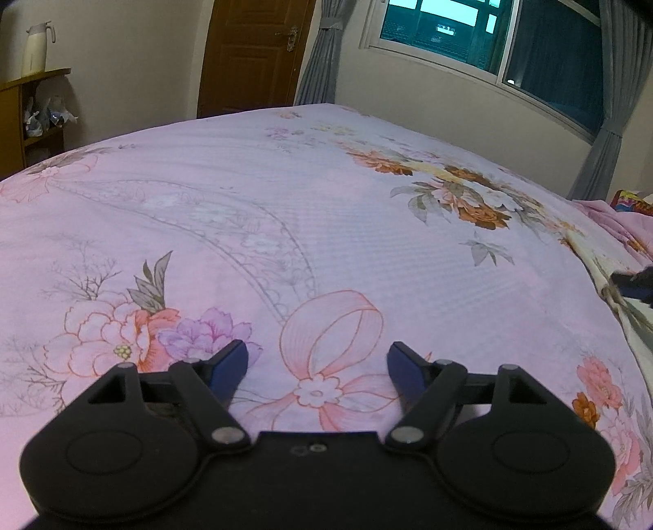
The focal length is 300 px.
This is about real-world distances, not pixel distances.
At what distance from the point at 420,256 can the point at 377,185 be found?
13.6cm

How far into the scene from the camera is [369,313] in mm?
154

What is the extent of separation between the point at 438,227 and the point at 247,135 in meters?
0.297

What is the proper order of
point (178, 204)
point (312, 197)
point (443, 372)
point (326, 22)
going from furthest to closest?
1. point (326, 22)
2. point (312, 197)
3. point (178, 204)
4. point (443, 372)

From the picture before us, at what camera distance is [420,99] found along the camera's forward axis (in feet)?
4.776

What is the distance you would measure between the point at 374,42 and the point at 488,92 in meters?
0.726

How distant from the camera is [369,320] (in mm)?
151

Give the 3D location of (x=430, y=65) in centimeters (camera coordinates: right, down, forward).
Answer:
(64.0, -121.9, 133.6)

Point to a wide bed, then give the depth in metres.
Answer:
[285, 228], 0.207 metres

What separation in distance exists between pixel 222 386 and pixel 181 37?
228.4 cm

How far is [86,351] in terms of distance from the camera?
104 millimetres

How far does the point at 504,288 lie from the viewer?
0.202 m

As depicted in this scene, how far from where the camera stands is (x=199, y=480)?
45 mm

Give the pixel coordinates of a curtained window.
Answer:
(489, 36)

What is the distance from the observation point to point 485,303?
0.181m

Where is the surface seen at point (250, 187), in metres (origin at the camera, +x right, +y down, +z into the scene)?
(-0.059, -0.078, 0.250)

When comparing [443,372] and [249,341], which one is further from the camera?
[249,341]

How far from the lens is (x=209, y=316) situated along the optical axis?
136 millimetres

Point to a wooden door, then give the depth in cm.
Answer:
[253,53], 152.4 cm

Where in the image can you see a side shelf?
(29, 114)

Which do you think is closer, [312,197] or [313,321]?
[313,321]
